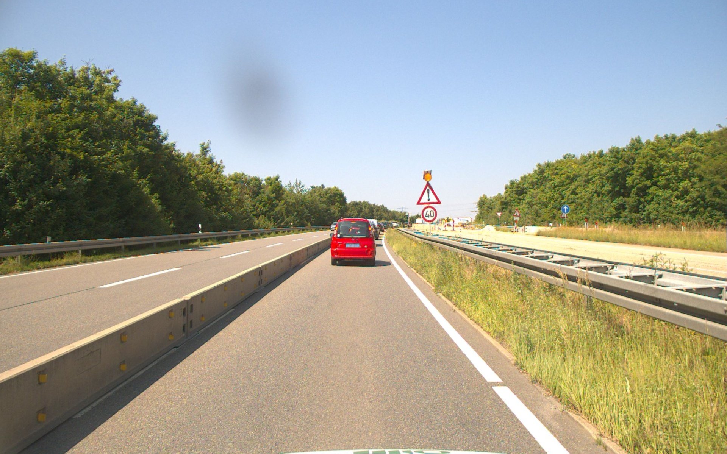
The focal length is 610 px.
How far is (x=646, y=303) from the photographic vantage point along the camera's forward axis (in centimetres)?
589

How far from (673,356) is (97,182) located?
26.8m

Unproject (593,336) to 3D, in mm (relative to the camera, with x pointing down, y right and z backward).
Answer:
(1114, 2454, -6511)

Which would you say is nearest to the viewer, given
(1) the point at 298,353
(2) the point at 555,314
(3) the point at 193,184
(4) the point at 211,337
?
(1) the point at 298,353

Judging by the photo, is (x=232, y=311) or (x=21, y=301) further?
(x=21, y=301)

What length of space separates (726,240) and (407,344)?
22.6 metres

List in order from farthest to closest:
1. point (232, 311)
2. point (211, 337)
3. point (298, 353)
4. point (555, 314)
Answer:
point (232, 311), point (211, 337), point (555, 314), point (298, 353)

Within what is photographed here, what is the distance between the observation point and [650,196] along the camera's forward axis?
63313 millimetres

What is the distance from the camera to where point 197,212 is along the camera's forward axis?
44.5 metres

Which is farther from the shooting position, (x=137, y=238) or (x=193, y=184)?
(x=193, y=184)

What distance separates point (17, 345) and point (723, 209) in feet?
204

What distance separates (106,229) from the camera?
1134 inches

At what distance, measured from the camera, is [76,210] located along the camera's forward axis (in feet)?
82.4

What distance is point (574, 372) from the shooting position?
513 centimetres

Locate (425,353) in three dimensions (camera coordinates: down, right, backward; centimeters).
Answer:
(144, 74, -731)

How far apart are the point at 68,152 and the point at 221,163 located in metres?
30.6

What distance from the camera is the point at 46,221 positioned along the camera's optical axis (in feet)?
78.7

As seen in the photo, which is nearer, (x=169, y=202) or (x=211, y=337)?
(x=211, y=337)

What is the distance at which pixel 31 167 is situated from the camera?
76.1 ft

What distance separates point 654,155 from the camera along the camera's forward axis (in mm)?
63992

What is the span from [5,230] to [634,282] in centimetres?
2410

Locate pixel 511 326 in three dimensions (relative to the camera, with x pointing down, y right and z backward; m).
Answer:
(1.28, 2.00, -8.24)

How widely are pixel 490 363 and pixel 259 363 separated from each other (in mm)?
2530
